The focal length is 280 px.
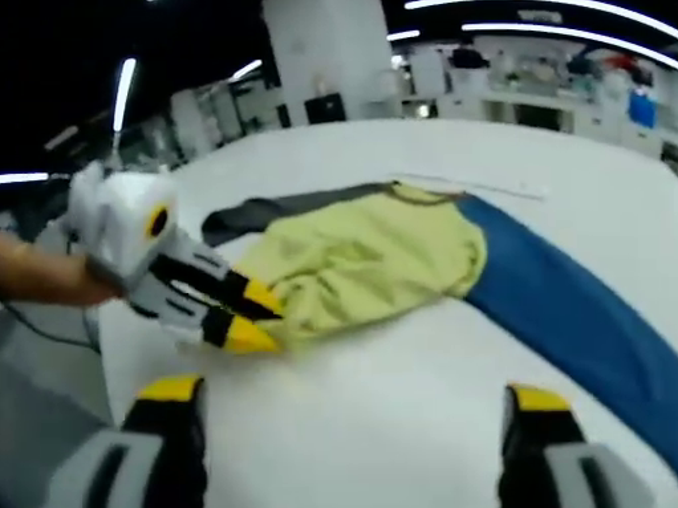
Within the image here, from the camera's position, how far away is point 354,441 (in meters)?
0.149

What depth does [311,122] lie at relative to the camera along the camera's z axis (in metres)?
2.698

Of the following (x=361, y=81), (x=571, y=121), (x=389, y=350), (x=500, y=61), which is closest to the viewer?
(x=389, y=350)

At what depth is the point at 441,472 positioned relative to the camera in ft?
0.386

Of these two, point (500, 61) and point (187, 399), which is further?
point (500, 61)

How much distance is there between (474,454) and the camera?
0.121 metres

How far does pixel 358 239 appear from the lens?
32.5 centimetres

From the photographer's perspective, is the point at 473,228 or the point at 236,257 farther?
the point at 236,257

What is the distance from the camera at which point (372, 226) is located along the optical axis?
36.0 cm

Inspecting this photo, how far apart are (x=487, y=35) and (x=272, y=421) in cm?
663.4

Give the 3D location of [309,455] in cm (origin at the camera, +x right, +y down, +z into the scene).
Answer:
(-2.0, 13.0, 14.5)

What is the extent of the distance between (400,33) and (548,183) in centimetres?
589.6

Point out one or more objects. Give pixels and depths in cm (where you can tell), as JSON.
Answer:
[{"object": "yellow garment", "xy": [370, 263], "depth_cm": 25.3}, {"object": "blue template", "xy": [589, 322]}]

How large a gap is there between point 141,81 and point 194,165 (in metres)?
4.579

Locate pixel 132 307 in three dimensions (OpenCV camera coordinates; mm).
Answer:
(-158, 40, 166)

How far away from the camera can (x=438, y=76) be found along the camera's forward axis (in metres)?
1.922

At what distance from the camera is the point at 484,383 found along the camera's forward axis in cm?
15.9

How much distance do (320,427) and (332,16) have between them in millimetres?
3099
